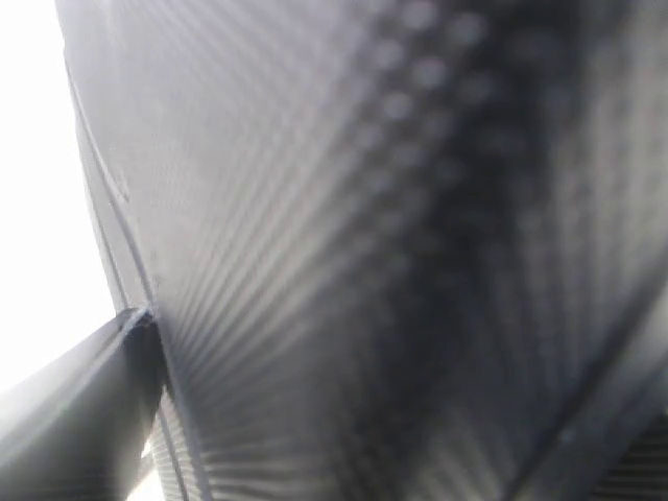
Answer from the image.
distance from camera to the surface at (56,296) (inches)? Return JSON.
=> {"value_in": 13.1}
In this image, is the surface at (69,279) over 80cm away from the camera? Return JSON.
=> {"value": false}
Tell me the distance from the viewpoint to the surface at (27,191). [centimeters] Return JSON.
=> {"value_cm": 41.9}
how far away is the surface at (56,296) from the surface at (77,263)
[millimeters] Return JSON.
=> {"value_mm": 24}
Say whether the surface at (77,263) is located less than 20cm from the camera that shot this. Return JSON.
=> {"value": false}
